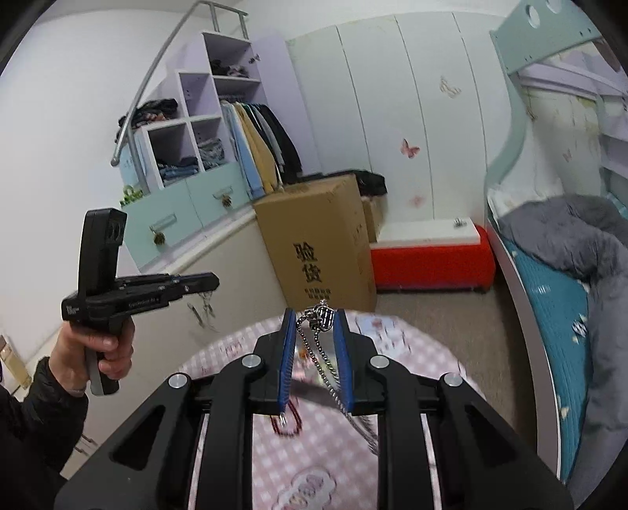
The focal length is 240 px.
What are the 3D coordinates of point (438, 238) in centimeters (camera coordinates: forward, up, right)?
(125.3, 10.0, 71.3)

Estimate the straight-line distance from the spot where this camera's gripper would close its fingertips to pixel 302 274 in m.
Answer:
1.102

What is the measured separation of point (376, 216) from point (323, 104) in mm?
829

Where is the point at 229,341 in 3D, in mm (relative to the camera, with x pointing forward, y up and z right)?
(472, -182, -178)

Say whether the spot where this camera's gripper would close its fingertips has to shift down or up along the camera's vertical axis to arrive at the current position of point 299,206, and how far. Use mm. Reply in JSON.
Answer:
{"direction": "up", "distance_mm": 247}

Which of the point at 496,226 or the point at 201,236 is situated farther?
the point at 496,226

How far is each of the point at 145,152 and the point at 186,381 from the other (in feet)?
3.422

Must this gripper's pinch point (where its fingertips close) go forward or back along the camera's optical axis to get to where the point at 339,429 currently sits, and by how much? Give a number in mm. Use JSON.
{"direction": "forward", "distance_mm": 127}

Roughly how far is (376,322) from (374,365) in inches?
14.09

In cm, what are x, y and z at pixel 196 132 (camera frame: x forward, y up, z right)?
(110.4, 67.9, -64.2)

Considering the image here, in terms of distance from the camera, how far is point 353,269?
1.116 m

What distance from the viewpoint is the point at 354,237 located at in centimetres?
110.2

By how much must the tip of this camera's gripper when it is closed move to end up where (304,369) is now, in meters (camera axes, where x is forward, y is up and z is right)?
(0.168, -0.114, -0.012)

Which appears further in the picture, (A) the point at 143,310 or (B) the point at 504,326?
(B) the point at 504,326

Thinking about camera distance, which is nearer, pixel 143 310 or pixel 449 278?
pixel 143 310

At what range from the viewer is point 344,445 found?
232 millimetres

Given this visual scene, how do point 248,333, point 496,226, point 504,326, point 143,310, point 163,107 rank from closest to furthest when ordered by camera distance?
1. point 143,310
2. point 248,333
3. point 163,107
4. point 504,326
5. point 496,226

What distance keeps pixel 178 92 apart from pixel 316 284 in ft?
3.922

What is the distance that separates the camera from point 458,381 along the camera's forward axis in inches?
2.52

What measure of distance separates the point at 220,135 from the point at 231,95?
1.675 ft

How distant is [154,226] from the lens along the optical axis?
792 millimetres

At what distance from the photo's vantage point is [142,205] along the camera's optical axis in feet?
2.434

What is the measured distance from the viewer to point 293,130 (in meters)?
1.468

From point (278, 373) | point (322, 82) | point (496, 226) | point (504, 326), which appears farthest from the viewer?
point (322, 82)

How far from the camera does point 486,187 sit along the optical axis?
1.209 m

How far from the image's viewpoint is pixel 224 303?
99.4 cm

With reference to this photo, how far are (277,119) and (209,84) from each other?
0.560 metres
